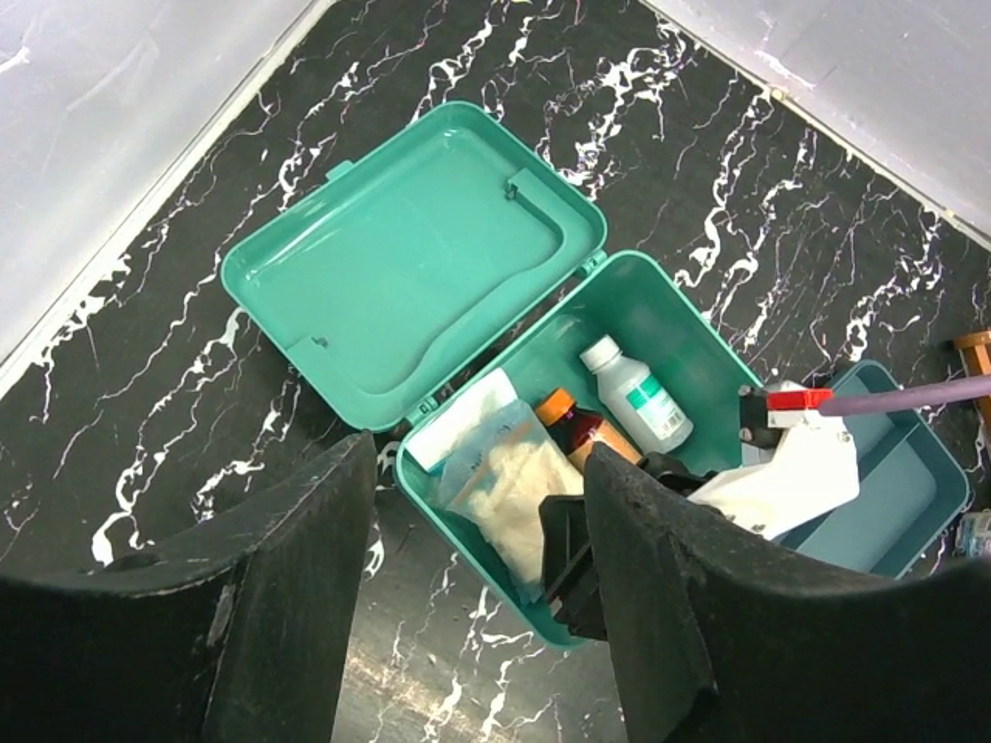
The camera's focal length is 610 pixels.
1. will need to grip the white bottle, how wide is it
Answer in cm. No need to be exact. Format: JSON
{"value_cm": 4}
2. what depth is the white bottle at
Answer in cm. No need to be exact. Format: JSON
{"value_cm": 46}
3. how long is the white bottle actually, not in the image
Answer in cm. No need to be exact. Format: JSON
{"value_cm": 10}
